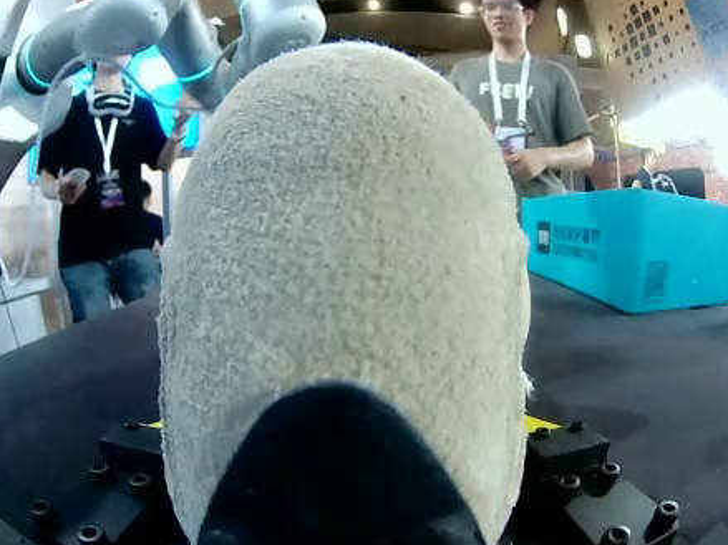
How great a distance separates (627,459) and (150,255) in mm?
1268

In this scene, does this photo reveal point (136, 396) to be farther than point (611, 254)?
No

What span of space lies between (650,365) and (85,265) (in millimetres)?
1293

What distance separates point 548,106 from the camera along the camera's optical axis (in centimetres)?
91.4

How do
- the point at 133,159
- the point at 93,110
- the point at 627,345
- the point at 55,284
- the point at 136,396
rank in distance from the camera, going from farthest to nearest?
the point at 55,284 > the point at 133,159 > the point at 93,110 > the point at 627,345 > the point at 136,396

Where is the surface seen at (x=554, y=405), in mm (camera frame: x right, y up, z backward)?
(108, -74, -165)

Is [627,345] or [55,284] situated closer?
[627,345]

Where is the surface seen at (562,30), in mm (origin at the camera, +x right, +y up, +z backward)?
(3711, 4501, -4520)

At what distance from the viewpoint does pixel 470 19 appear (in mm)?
5052

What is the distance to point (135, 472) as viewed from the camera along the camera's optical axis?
0.059 metres

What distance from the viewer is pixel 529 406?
0.554ft

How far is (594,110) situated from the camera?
15.507ft

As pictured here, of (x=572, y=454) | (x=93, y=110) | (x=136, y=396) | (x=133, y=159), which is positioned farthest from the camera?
(x=133, y=159)

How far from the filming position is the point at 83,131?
0.750 metres

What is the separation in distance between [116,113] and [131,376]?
1.037 meters

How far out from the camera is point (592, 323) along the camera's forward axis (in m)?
0.297

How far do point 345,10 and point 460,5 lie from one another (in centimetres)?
215.3

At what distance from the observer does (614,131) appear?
4.593m

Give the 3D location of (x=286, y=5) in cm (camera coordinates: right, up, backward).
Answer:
(-9.0, 31.7, -31.7)

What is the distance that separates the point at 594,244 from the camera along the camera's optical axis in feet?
1.266

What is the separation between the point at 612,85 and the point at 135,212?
693.2cm

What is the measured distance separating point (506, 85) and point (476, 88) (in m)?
0.102
